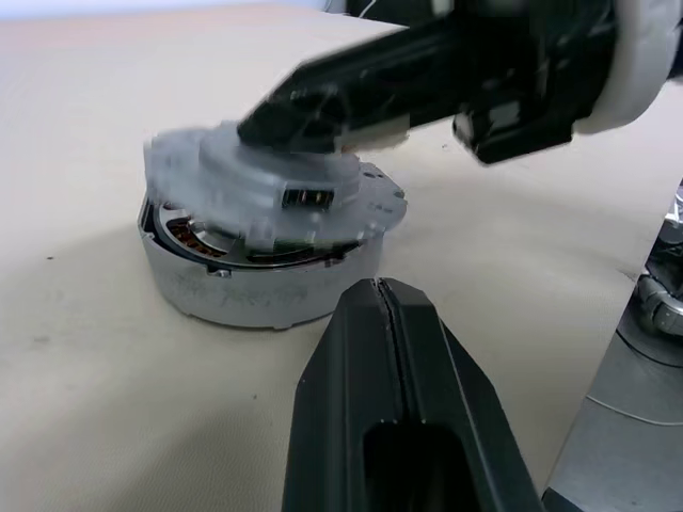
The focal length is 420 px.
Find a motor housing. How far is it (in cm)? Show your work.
Position in the image: (256, 288)
Opposite edges: (234, 325), (282, 153)
Size in the image = √((282 - 234)² + (325 - 153)²) = 179 px
Real size ≈ 5.9 cm
Distance from the camera = focal length · real size / size in the image = 420 · 5.9 / 179 = 13.8 cm
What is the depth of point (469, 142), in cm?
12.8
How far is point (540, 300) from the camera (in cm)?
17.2
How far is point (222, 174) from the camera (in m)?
0.12
